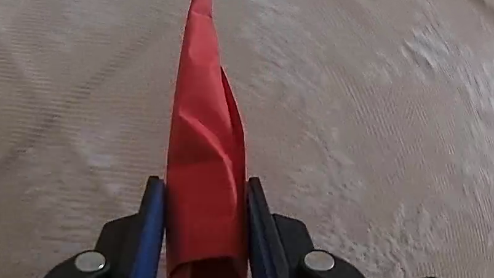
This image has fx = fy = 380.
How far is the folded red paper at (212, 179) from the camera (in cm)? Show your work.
Physical size ≈ 2.5 cm
Edges: (165, 180), (246, 179)
Apparent size = √((246 − 165)² + (180 − 179)²) = 81 px
Distance = focal length × physical size / apparent size = 380 × 2.5 / 81 = 11.7 cm
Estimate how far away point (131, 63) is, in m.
0.179
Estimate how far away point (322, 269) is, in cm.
7.4
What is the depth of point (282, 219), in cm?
9.5
